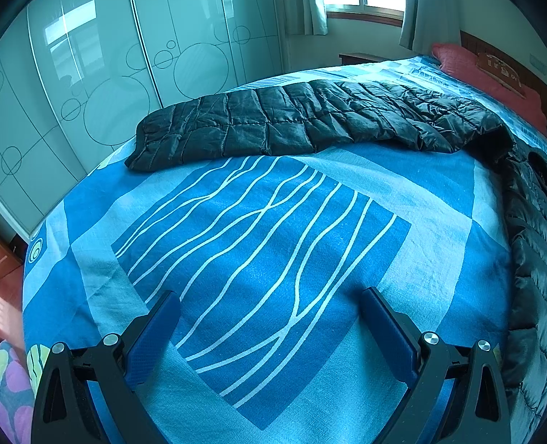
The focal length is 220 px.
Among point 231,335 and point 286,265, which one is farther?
point 286,265

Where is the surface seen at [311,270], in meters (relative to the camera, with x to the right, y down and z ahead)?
(0.020, 0.025, 0.112)

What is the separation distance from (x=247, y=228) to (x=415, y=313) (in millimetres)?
107

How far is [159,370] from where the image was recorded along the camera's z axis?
80 mm

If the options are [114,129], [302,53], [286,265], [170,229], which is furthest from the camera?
[302,53]

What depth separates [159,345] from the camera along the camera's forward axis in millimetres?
77

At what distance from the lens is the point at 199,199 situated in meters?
0.157

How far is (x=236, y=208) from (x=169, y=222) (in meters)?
0.050

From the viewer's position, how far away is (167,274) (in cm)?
11.6

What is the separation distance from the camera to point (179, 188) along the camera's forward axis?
16.9 cm

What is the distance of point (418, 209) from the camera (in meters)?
0.128

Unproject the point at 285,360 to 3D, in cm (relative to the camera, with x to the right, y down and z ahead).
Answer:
(0.5, 6.0, 8.4)

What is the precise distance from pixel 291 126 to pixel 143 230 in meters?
0.157

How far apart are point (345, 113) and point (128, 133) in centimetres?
157.7

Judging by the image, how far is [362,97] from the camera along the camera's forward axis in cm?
23.2

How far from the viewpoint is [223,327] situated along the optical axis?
0.095m

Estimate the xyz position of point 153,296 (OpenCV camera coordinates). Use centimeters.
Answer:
(-7.0, 4.3, 10.9)

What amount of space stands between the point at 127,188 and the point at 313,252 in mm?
186

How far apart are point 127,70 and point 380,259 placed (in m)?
1.678

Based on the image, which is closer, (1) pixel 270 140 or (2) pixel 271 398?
(2) pixel 271 398

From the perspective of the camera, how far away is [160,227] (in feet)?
0.467

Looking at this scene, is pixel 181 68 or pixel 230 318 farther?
pixel 181 68

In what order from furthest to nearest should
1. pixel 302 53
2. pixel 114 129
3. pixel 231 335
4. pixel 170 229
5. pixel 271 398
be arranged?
pixel 302 53 → pixel 114 129 → pixel 170 229 → pixel 231 335 → pixel 271 398
